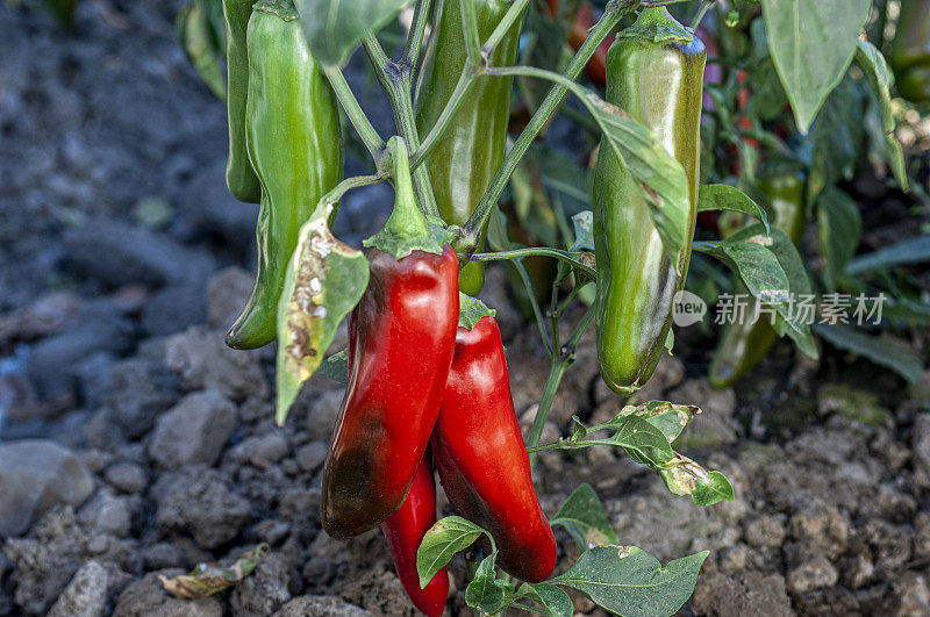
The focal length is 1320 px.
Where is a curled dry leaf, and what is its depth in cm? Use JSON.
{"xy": [313, 306], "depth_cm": 45.8}
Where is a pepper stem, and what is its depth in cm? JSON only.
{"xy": [406, 212], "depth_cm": 48.7}
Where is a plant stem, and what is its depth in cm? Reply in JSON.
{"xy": [401, 114], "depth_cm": 51.7}
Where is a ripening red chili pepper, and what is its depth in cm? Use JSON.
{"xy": [391, 367], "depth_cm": 49.9}
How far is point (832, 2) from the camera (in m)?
0.441
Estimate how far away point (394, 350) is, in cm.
49.7
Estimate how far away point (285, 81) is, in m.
0.513
